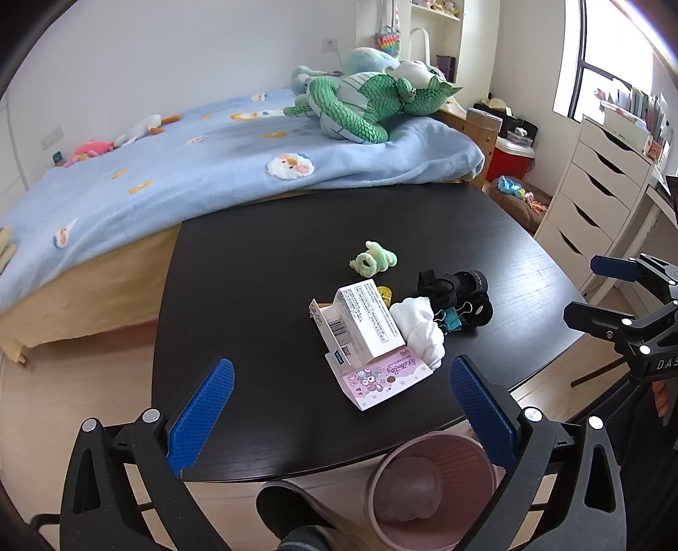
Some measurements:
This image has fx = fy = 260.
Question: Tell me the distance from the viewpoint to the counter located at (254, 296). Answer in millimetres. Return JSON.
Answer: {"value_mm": 281}

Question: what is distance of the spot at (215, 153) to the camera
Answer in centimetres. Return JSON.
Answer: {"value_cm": 53.7}

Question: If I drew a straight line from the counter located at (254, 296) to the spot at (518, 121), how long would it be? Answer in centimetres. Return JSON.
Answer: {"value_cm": 178.1}

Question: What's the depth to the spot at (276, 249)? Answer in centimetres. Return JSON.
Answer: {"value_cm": 33.5}

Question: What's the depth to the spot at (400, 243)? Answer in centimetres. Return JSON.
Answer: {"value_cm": 34.7}

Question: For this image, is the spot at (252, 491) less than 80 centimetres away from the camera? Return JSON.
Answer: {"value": true}

